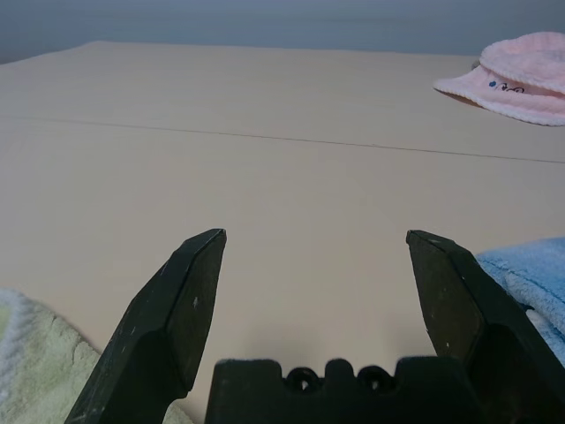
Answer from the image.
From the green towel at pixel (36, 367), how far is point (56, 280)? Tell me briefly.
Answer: Looks like 6.5 cm.
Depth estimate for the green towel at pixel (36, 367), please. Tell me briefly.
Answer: It's about 16.8 cm away.
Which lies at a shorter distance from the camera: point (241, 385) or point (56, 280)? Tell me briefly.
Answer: I'd say point (241, 385).
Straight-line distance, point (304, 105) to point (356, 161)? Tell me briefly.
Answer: It comes to 19.1 cm.
